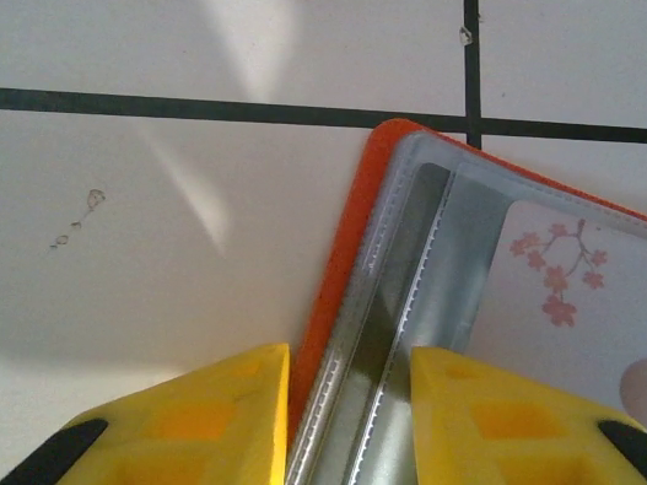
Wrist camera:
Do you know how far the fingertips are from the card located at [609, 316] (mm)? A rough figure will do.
The separation between the fingertips and the card located at [609, 316] measures 64 mm.
